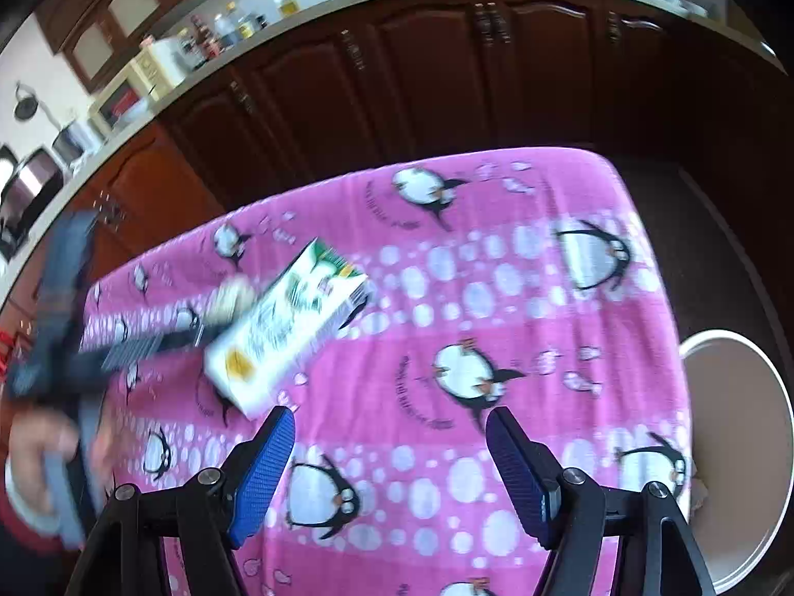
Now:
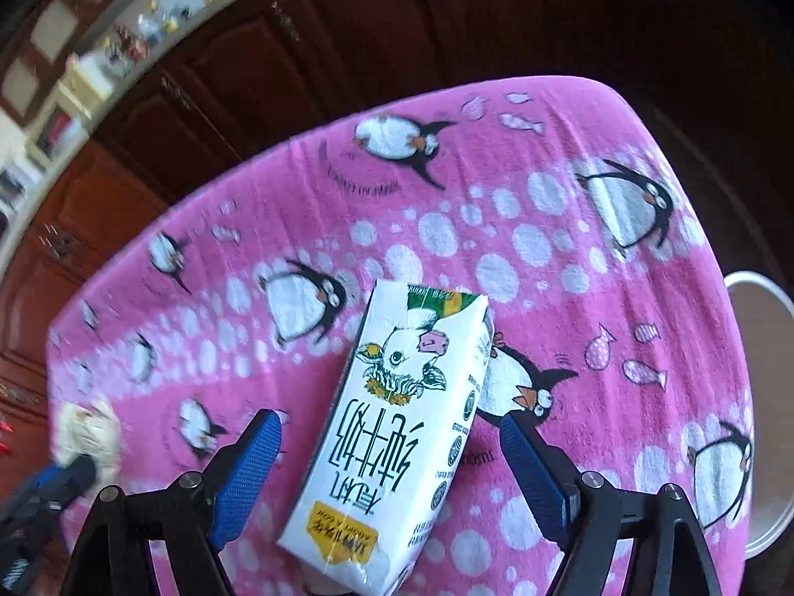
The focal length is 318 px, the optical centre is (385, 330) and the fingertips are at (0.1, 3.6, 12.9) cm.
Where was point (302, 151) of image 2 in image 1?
[354, 185]
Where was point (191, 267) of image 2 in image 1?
[249, 257]
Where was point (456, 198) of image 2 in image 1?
[459, 239]
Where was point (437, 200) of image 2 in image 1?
[445, 238]
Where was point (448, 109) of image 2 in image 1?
[466, 170]
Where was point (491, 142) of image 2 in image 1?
[492, 200]
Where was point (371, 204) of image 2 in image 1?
[397, 234]
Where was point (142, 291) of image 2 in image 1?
[199, 268]
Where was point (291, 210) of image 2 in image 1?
[338, 228]
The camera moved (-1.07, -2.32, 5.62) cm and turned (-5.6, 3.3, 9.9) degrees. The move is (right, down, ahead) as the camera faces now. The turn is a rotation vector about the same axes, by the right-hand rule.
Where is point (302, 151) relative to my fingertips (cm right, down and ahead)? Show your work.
In image 1: (354, 185)
Lens distortion: too large to triangulate
Estimated depth ≈ 16.7 cm
Right of the camera ≈ -5.0 cm
Down from the camera ≈ -10.9 cm
Offset = (right, down, depth) - fingertips = (-5.0, -10.9, 16.7) - (0.1, 3.6, 12.9) = (-5.1, -14.5, 3.8) cm
Would closing now pinch that exact spot? no
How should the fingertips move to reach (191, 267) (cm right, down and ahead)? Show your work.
In image 1: (249, 257)
Lens distortion: too large to triangulate
Estimated depth ≈ 20.2 cm
Right of the camera ≈ -14.4 cm
Down from the camera ≈ -4.7 cm
Offset = (right, down, depth) - fingertips = (-14.4, -4.7, 20.2) - (0.1, 3.6, 12.9) = (-14.5, -8.3, 7.3) cm
Would closing now pinch that exact spot? no
